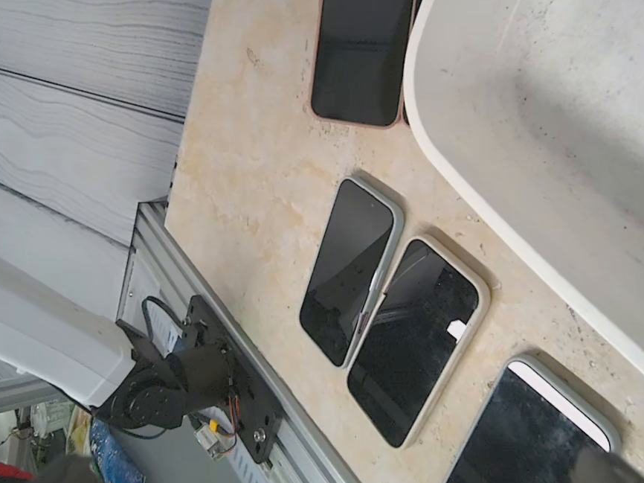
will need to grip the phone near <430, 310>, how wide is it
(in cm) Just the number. 7.7
